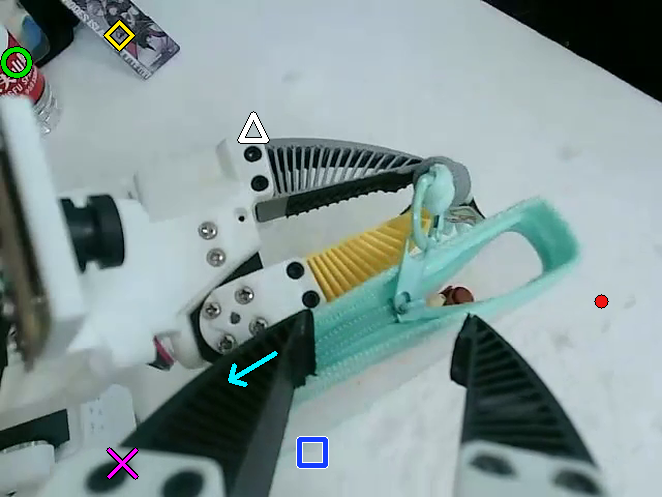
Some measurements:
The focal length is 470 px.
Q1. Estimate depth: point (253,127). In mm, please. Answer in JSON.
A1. {"answer_mm": 422}

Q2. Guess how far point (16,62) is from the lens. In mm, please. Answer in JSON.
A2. {"answer_mm": 371}

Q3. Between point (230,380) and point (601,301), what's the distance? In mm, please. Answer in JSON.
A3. {"answer_mm": 339}

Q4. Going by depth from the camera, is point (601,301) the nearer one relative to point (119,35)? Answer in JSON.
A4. {"answer": true}

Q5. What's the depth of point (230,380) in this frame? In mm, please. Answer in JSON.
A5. {"answer_mm": 100}

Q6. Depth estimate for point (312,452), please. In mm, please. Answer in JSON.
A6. {"answer_mm": 317}

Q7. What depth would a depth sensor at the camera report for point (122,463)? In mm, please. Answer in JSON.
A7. {"answer_mm": 73}

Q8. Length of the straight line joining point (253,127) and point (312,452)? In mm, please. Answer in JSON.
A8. {"answer_mm": 275}

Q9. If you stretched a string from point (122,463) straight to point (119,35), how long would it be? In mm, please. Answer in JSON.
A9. {"answer_mm": 463}

